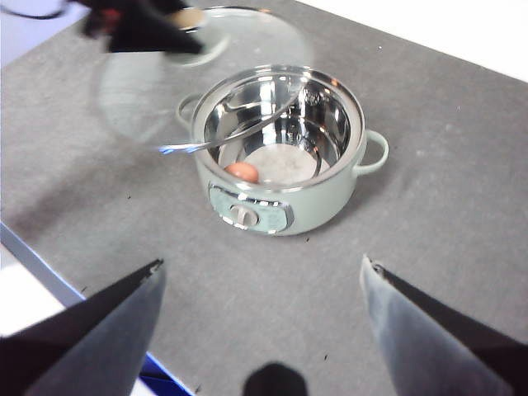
**Give the lateral move that would center the gripper on the egg at pixel 250,173. Report lengths in cm.**
Left: 2.8 centimeters.

**How much farther forward along the tool axis is the egg at pixel 250,173 than the fingertips, in cm?**
39.9 centimeters.

**Is the knob at pixel 246,218 left or right of the robot hand?**
Left.

**In the approach direction, what's the distance between the fingertips and the knob at pixel 246,218, in cm?**
32.9 centimeters.

